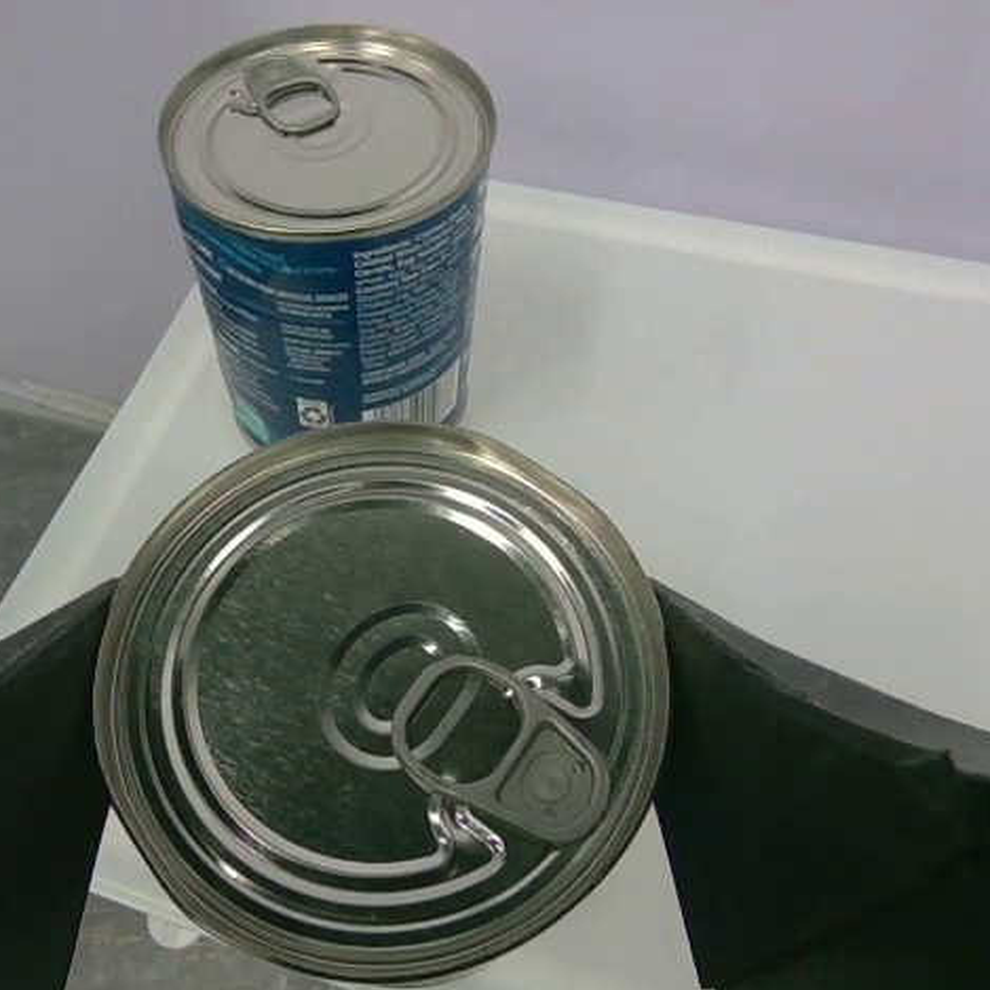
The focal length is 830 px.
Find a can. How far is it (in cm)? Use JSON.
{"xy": [326, 148], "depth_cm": 21.2}
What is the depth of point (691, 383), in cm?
29.4
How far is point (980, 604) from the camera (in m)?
0.244
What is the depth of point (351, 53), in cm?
22.8
